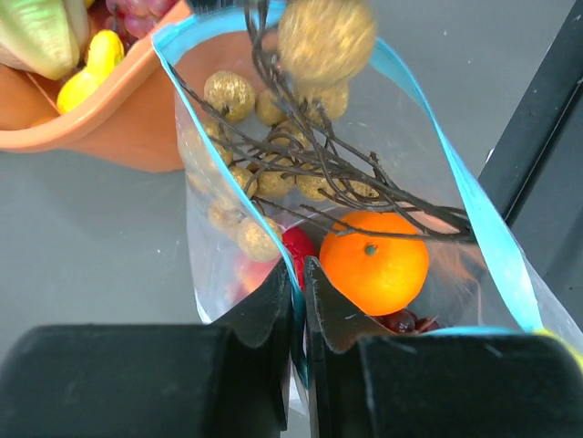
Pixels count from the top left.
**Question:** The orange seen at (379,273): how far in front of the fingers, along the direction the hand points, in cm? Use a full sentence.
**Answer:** In the gripper's forward direction, the gap from the tips to the orange seen at (379,273) measures 4.1 centimetres.

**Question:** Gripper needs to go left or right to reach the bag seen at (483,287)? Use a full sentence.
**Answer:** To center on the bag seen at (483,287), the arm must translate right.

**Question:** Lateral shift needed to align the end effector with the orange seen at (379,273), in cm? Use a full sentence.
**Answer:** The left/right displacement of the orange seen at (379,273) relative to the tool tip is 5.2 centimetres to the right.

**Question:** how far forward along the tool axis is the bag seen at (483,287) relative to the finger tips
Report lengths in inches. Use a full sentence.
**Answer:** The fingertips would draw level with the bag seen at (483,287) after a forward move of 2.6 inches.

